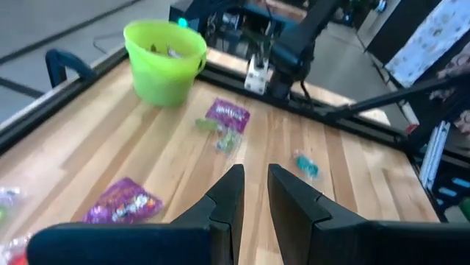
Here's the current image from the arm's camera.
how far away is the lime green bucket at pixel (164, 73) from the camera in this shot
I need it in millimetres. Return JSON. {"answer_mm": 403}
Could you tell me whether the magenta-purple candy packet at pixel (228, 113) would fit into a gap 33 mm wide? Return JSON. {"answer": false}
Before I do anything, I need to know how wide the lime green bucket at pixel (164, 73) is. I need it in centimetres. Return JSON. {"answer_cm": 13}
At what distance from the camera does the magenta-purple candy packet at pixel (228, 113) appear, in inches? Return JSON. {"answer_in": 20}
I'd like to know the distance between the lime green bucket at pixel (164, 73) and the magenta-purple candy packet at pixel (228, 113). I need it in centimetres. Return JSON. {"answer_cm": 16}
